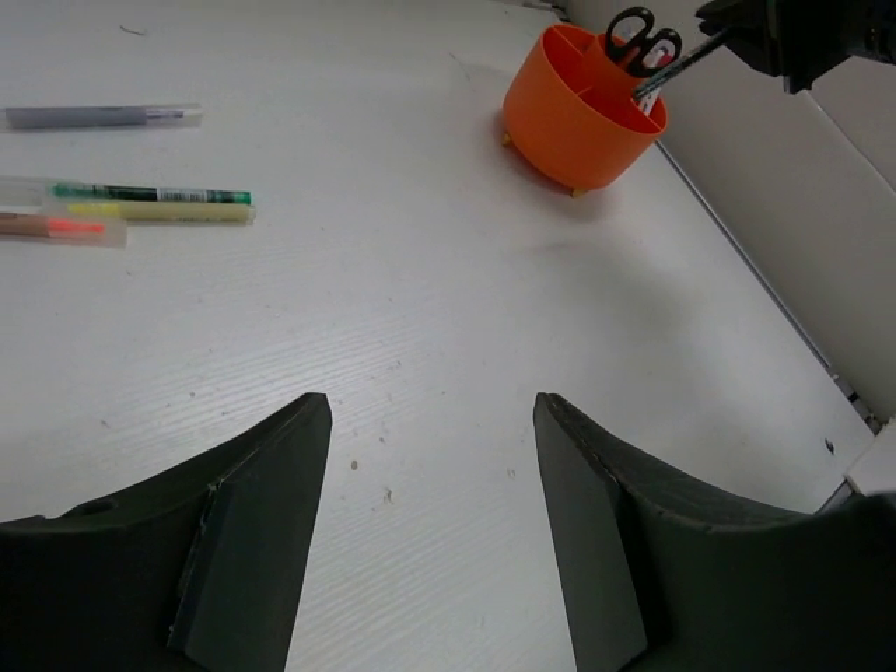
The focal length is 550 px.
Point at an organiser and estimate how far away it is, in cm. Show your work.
Location: (574, 118)
Edges: (526, 59), (631, 164)
Span in the image = sqrt((631 - 526)^2 + (164 - 59)^2) = 148 px
True span ≈ 13.8 cm
Distance = focal length * true span / span in the image = 550 * 13.8 / 148 = 51.3 cm
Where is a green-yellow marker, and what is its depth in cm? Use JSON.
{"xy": [156, 202], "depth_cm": 33.8}
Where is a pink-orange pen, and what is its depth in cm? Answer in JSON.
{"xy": [56, 227], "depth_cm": 30.5}
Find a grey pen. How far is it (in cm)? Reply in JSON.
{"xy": [98, 116], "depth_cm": 35.2}
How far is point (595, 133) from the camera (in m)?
0.488
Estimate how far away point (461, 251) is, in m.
0.452
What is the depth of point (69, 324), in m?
0.289
